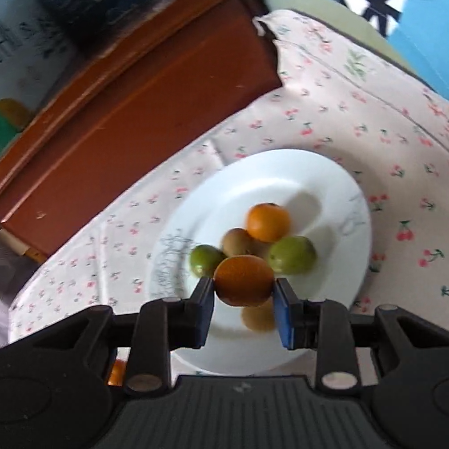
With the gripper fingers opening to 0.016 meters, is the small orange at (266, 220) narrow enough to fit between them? No
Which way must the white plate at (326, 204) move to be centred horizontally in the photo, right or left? Left
